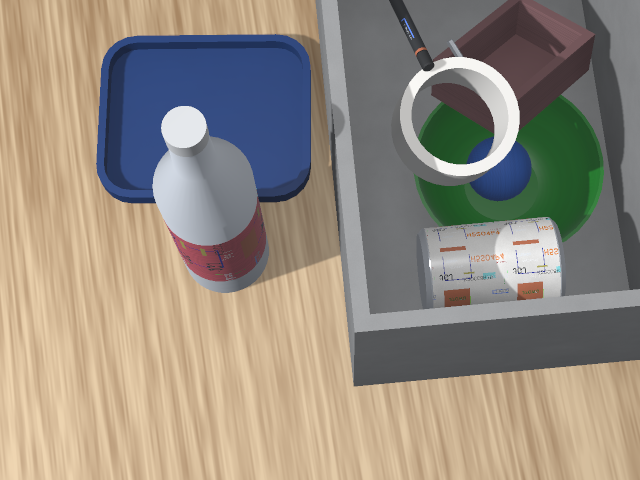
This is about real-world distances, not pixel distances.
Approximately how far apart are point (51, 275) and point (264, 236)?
0.203m

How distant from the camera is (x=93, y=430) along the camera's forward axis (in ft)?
3.534

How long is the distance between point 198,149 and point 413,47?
0.738 ft

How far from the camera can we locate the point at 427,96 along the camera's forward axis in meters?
1.154

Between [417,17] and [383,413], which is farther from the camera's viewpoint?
[417,17]

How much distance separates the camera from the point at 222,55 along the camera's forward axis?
3.839 ft

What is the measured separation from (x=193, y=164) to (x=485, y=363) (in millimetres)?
322

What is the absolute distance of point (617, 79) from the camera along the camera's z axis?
1.072m

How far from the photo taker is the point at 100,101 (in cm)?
114.4

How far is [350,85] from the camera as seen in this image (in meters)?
1.159

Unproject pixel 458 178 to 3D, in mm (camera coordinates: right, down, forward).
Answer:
(108, -48, 977)

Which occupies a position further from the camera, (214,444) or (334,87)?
(214,444)

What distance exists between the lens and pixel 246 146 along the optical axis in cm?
114.4

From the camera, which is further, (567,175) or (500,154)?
(567,175)

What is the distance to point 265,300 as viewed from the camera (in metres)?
1.106

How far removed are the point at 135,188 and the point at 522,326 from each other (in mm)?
403

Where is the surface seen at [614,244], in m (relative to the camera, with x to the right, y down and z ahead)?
(0.260, 0.004, 1.110)
